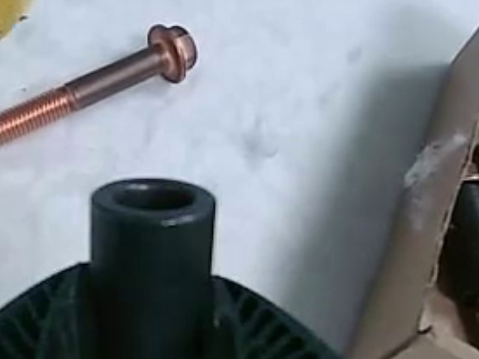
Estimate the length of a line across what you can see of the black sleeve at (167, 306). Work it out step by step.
Actual size ≈ 2.0 cm
Opposite edges: (91, 305), (213, 308)
Size in the image = √((213 - 91)² + (308 - 305)²) = 122 px
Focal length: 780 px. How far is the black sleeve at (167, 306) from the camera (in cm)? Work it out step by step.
Distance from the camera = focal length · actual size / size in the image = 780 · 2.0 / 122 = 12.8 cm
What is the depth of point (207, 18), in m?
0.285
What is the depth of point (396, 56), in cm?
29.5
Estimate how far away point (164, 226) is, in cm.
12.0
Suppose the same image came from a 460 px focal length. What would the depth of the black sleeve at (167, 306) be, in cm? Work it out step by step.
Distance from the camera = focal length · actual size / size in the image = 460 · 2.0 / 122 = 7.5 cm
